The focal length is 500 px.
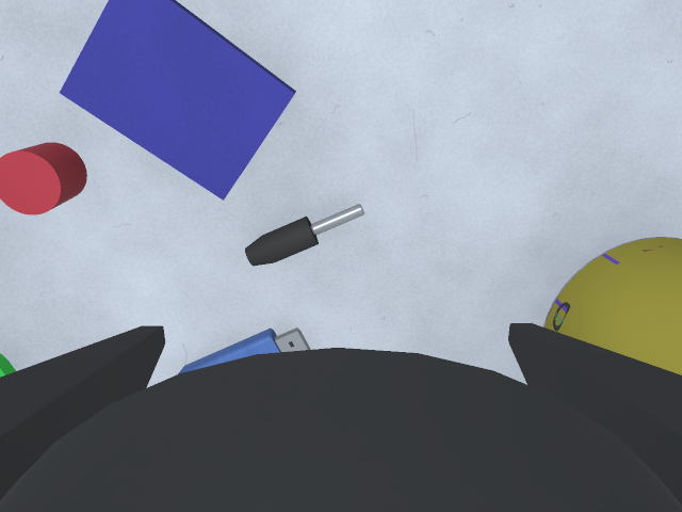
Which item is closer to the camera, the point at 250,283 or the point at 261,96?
the point at 261,96

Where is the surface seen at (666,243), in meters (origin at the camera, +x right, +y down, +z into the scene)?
(0.110, -0.004, 0.167)

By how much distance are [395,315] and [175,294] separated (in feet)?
0.259

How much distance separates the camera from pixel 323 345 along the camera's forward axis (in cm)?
18.4

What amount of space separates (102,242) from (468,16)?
5.37 inches

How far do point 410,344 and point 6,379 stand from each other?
135 mm

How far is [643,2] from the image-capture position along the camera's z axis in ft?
0.493

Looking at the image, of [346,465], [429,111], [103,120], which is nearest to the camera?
[346,465]

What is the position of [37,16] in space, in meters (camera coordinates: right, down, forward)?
(-0.086, -0.068, 0.141)

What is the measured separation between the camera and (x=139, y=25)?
12.6 cm

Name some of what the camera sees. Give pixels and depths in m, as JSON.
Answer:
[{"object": "block", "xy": [177, 90], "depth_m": 0.132}, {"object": "cap", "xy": [41, 177], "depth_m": 0.138}, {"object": "plug", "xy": [295, 237], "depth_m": 0.158}]

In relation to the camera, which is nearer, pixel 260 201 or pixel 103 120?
pixel 103 120

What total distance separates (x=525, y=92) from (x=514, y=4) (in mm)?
26

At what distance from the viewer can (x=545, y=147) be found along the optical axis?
164 millimetres

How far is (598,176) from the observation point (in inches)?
6.64

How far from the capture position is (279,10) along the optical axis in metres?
0.144

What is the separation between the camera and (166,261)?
6.64 inches

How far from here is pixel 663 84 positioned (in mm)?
159
